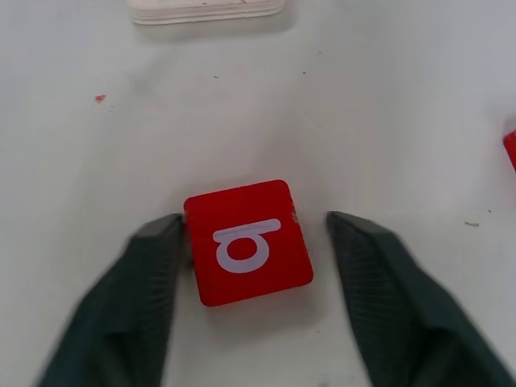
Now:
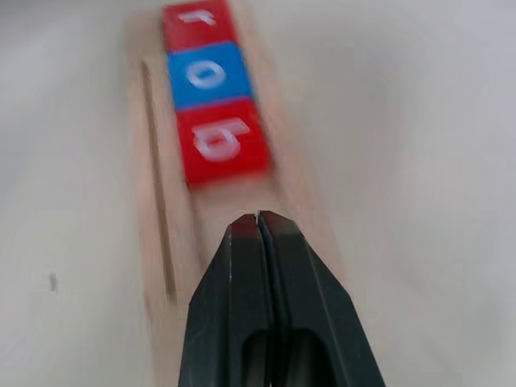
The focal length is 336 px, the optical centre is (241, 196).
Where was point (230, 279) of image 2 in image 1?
on the gripper
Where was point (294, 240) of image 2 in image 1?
on the gripper
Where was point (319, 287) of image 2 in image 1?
on the gripper
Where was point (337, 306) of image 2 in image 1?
on the gripper
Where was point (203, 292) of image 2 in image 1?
on the gripper
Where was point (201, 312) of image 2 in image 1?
on the gripper
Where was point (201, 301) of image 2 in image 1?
on the gripper
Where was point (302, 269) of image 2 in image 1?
on the gripper
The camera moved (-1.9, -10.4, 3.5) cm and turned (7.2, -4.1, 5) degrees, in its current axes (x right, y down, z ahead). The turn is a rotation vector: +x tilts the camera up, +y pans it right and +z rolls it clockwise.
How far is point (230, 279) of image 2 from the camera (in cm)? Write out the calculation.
Match in image 1: it moves with the camera, so can't triangulate
Depth by eye ≈ 6.2 cm
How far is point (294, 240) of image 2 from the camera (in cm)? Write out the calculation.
Match in image 1: it moves with the camera, so can't triangulate
Depth by eye ≈ 7.2 cm
